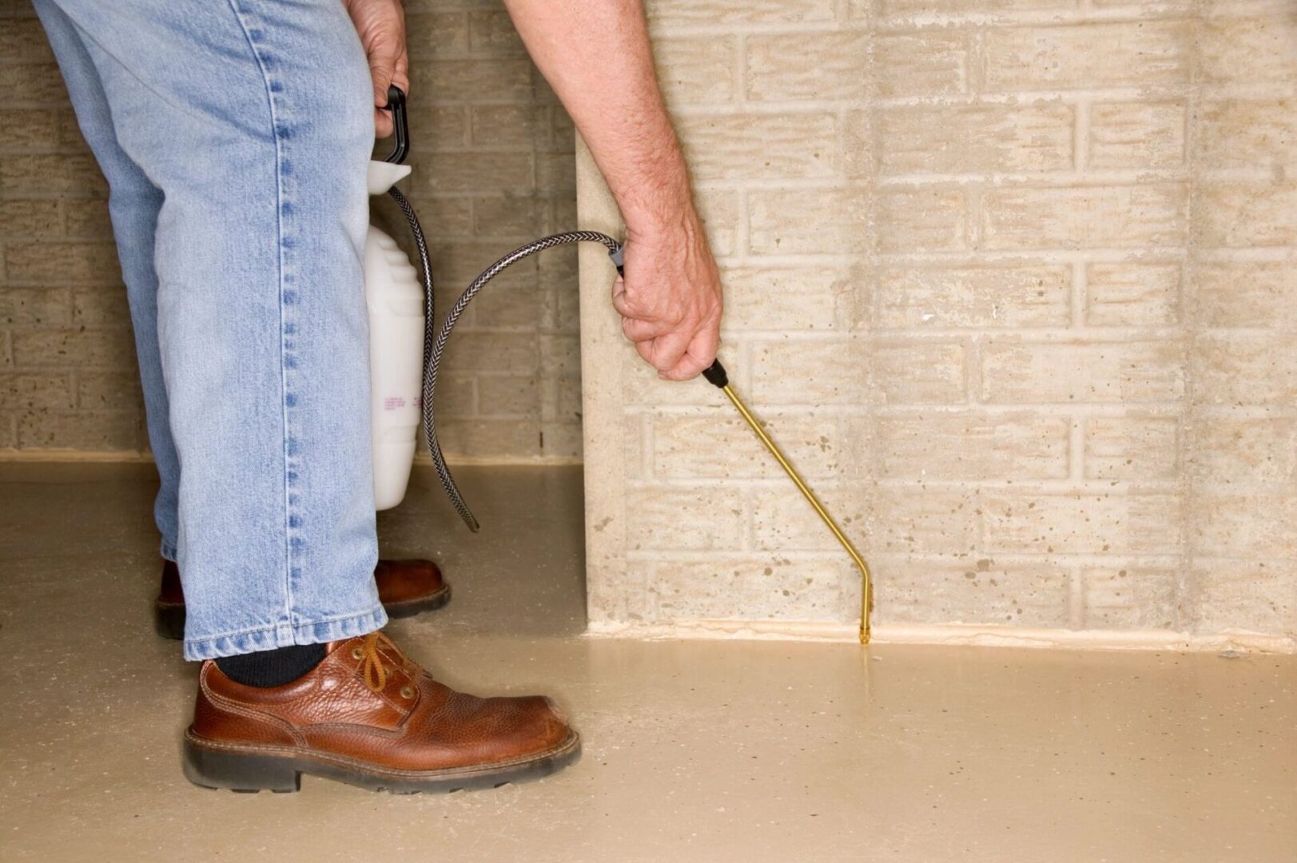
Q1. Work out how long the brown leather shoe @ [368, 729] is. [m] Tell me briefly.
A1. Approximately 0.30 meters.

Q2. Please, the length of the bent brass wand @ [815, 503] (m)? Tell me briefly.
A2. Roughly 0.29 meters.

Q3. In the real world, how wide is the brown leather shoe @ [368, 729] (m)? Tell me briefly.
A3. Looks like 0.12 meters.

Q4. Depth estimate for the bent brass wand @ [815, 503], please. [m] Tell me briefly.
A4. Approximately 1.84 meters.

Q5. Looking at this photo, what's the depth of the black sock (m)? Answer in a sentence.
A5. It's roughly 1.51 meters from the lens.

